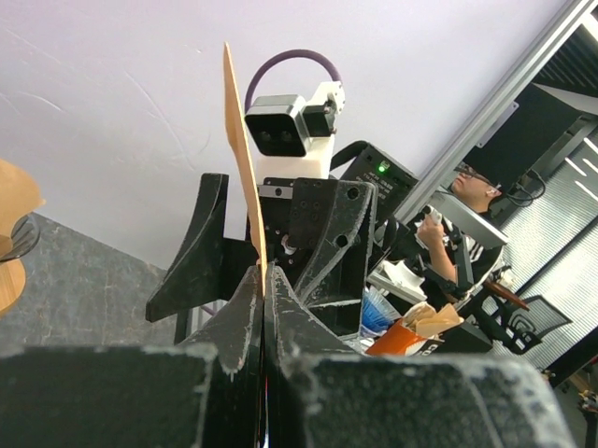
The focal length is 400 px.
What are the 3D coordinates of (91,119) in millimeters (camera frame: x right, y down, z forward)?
(-348, -176, 649)

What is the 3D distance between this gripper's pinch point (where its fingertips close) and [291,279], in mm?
151

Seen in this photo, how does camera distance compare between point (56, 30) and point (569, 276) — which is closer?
point (56, 30)

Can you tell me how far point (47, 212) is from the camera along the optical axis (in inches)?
27.70

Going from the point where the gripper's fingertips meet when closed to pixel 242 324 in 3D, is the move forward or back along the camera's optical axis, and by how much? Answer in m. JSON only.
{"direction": "back", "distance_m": 0.060}

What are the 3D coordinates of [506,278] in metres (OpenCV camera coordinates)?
(1.834, 0.487, 3.703)

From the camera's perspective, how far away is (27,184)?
32.4cm

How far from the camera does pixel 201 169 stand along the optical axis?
72.8 centimetres

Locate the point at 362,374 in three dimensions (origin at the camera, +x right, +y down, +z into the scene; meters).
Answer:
(0.005, 0.012, 0.032)

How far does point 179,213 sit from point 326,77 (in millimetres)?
364

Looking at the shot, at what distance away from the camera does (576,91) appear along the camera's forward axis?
441.4 centimetres

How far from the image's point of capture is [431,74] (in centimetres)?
73.3

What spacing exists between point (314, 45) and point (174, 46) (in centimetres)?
22.7

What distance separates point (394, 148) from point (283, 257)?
54.7 cm

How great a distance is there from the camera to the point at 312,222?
0.934 feet

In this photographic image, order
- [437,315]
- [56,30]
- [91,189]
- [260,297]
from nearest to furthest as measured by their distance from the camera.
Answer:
[260,297] < [56,30] < [91,189] < [437,315]

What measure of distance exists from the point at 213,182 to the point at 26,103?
513 millimetres

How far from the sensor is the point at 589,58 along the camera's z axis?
3784 millimetres

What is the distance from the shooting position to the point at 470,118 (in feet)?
2.56

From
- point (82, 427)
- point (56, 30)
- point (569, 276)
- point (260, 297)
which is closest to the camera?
point (82, 427)

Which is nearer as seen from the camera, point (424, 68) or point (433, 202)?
point (424, 68)

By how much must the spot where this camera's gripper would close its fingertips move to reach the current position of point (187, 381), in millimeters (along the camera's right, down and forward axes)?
(4, -7, -117)

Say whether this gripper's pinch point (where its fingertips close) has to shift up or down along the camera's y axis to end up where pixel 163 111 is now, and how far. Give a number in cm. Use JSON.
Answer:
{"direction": "up", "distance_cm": 21.0}

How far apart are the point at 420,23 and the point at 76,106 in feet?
1.93

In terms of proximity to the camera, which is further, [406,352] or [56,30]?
[406,352]

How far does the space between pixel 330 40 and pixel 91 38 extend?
379mm

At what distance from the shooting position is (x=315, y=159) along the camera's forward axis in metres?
0.30
